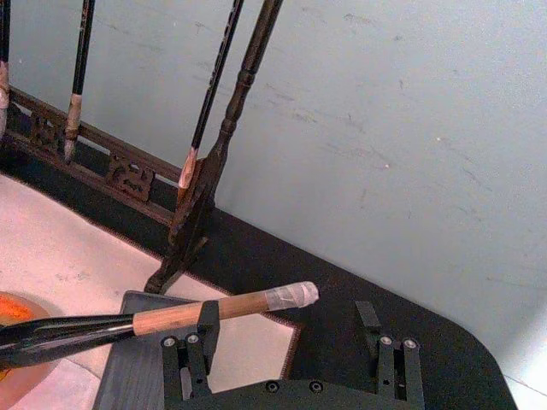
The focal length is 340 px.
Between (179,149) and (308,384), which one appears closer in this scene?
(308,384)

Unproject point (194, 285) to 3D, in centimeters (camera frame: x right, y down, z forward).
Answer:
(-7.7, 8.0, 33.6)

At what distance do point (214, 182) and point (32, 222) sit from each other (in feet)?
0.63

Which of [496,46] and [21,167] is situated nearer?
[496,46]

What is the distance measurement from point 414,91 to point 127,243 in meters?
0.35

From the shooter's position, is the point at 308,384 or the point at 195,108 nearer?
the point at 308,384

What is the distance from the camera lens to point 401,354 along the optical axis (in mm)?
132

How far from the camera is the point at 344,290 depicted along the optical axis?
1.387 feet

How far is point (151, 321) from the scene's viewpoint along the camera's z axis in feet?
0.66

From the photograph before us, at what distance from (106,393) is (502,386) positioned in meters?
0.41

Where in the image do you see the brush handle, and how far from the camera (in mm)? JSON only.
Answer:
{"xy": [189, 317], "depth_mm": 204}

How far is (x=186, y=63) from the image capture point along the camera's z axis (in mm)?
434

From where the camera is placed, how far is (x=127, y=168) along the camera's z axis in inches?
12.45

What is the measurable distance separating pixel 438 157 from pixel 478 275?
0.542ft

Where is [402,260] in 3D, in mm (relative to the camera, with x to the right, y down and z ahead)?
(175, 73, 447)

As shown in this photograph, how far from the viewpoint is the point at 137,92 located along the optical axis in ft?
1.53

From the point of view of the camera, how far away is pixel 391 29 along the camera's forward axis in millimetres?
359

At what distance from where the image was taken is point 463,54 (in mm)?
349
